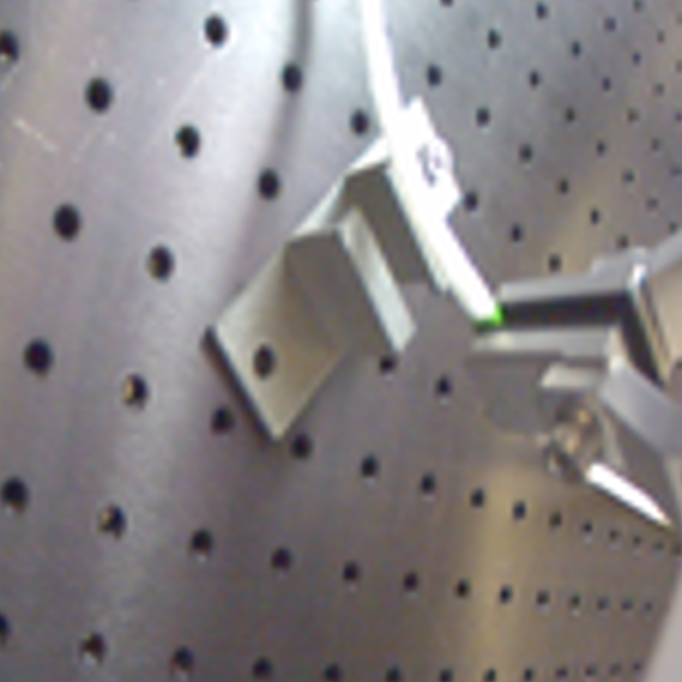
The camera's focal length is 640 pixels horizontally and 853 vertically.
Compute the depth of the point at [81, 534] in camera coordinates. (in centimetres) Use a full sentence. The distance between the lens and the point at [81, 534] is 14.0 cm.
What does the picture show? A metal bracket holding a white cable-like piece stands on a perforated metal surface, with part of a gripper at the right.
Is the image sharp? No, it's rather blurry.
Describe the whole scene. A metal surface with rows of dark round holes fills the background. An angled grey metal bracket is mounted near the middle, with a bright white cable-like piece running along its top. Grey metallic gripper parts reach in from the right, near a small green spot at the end of the white piece.
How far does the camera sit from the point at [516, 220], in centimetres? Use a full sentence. The distance between the lens and the point at [516, 220] is 22.5 cm.
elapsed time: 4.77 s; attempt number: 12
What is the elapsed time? 4.77 s
